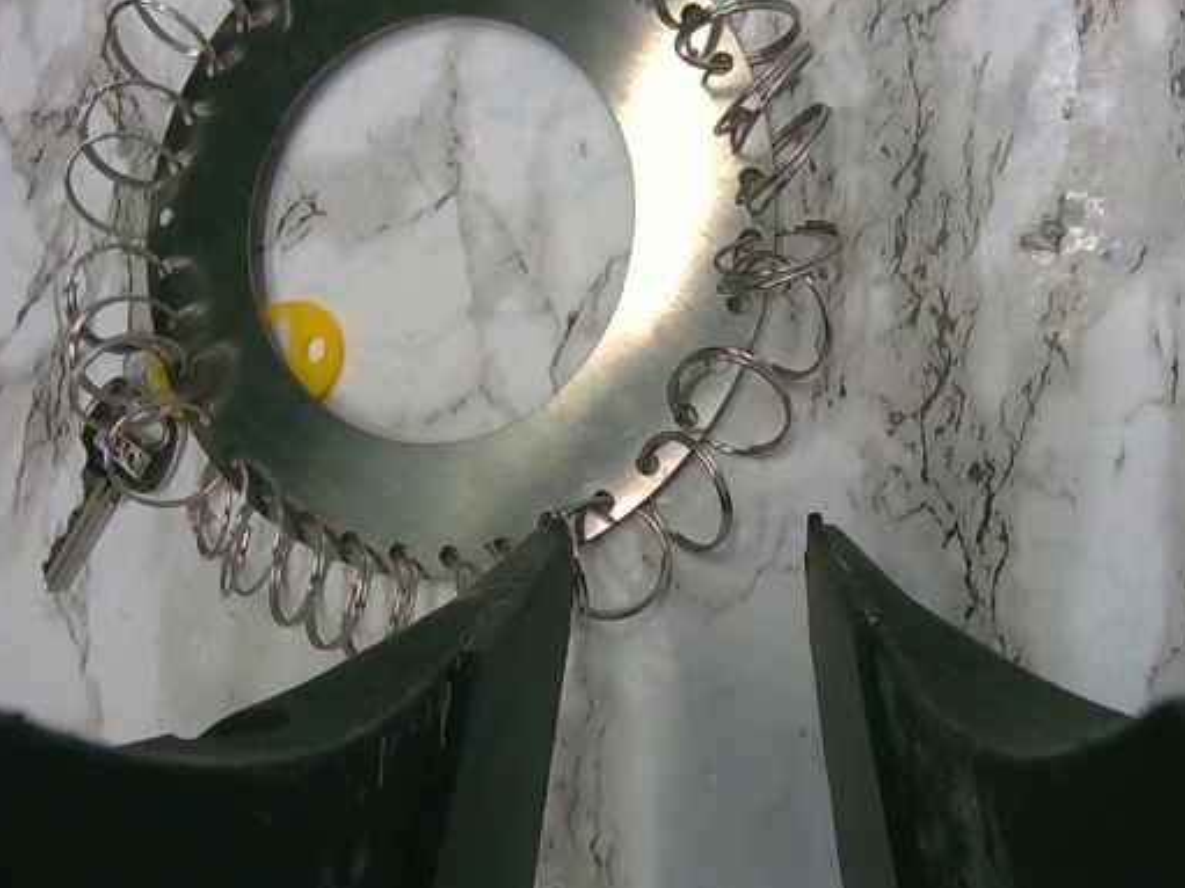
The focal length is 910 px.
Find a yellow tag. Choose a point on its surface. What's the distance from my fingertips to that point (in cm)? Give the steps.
Where the fingertips would meet: pixel (685, 547), depth ~ 14.9 cm
Yellow tag: pixel (311, 328), depth ~ 19.1 cm
Forward = object depth - fingertip depth = 19.1 - 14.9 = 4.2 cm
Right of the fingertips ~ -8.1 cm
Down from the fingertips ~ -4.1 cm
Straight-line distance = sqrt(forward**2 + right**2 + down**2) = sqrt(4.2**2 + (-8.1)**2 + (-4.1)**2) = 10.0 cm
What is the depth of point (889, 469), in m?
0.161
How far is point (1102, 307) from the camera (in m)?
0.152
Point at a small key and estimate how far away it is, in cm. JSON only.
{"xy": [142, 457], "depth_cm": 20.2}
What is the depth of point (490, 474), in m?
0.180
